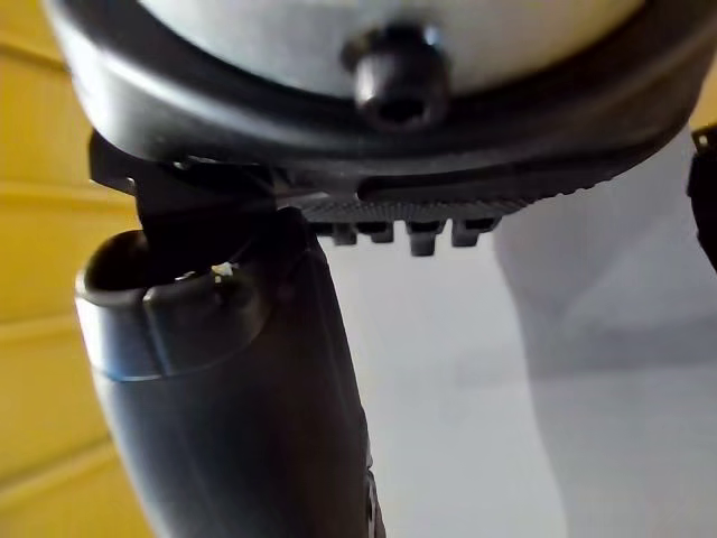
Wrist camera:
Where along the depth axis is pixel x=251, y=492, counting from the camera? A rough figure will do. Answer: 7 cm.
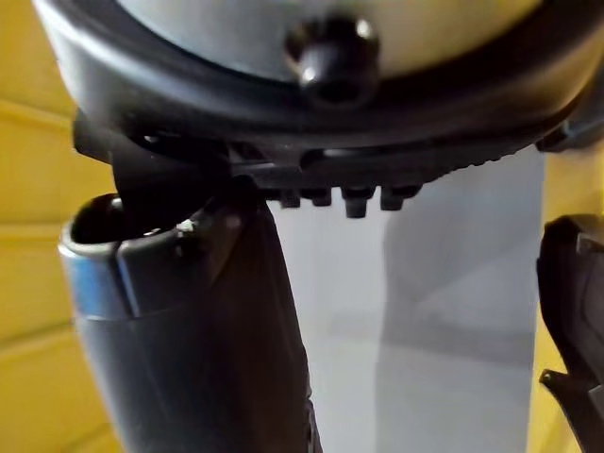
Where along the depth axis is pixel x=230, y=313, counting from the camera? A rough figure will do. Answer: 6 cm.
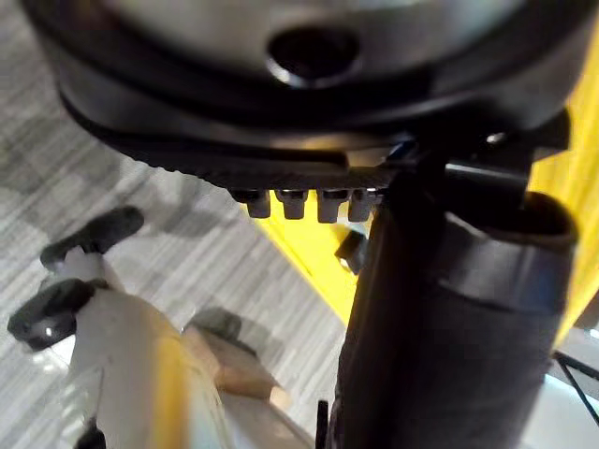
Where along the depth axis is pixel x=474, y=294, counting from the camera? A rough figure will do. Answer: 5 cm.
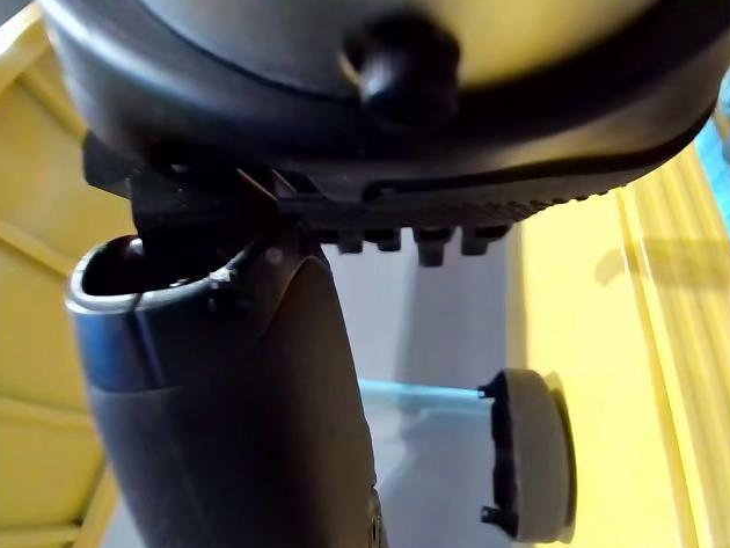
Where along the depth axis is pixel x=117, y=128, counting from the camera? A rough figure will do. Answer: 6 cm.
